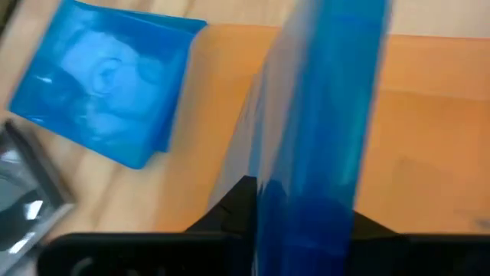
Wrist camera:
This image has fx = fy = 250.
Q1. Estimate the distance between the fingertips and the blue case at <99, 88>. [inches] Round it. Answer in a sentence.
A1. The distance separating the blue case at <99, 88> from the fingertips is 8 in.

